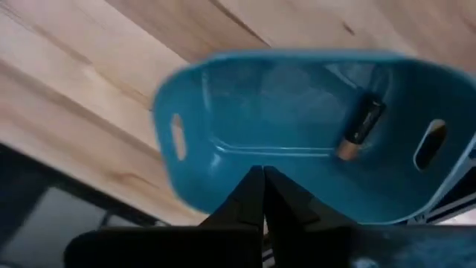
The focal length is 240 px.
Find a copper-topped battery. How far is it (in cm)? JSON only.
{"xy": [370, 108], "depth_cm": 16.9}
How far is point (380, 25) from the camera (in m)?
0.144
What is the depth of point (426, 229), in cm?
3.5
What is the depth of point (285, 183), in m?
0.085
